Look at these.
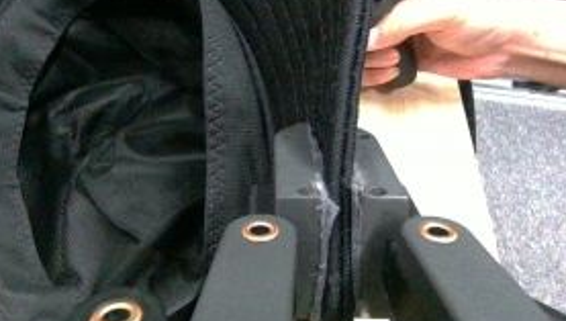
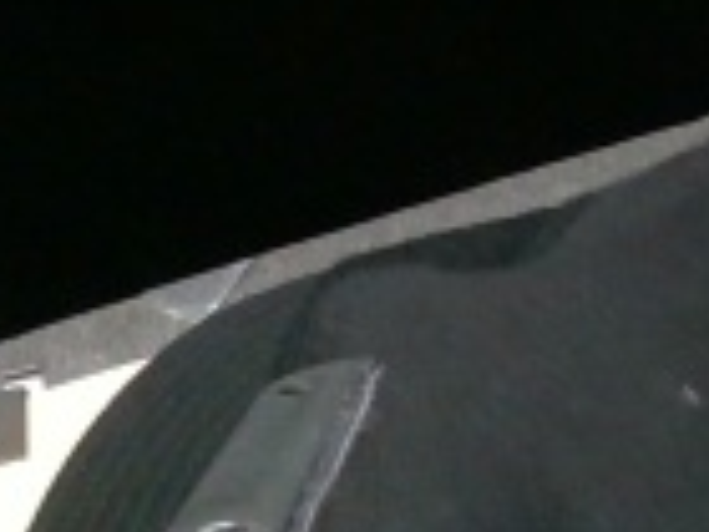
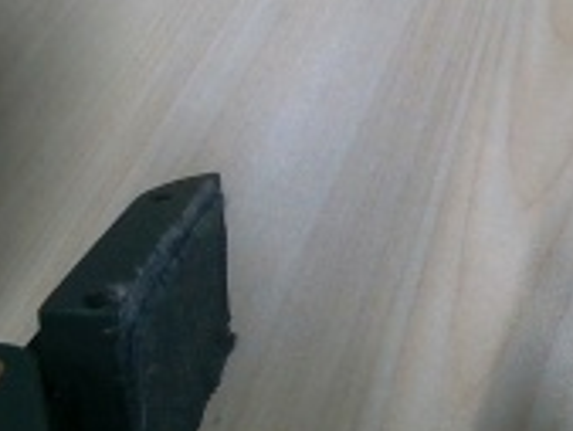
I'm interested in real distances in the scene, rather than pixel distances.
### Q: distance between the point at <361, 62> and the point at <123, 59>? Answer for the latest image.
~55 mm

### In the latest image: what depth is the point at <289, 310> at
~140 mm

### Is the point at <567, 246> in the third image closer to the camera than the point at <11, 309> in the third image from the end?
yes

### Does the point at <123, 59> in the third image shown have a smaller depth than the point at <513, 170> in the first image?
yes

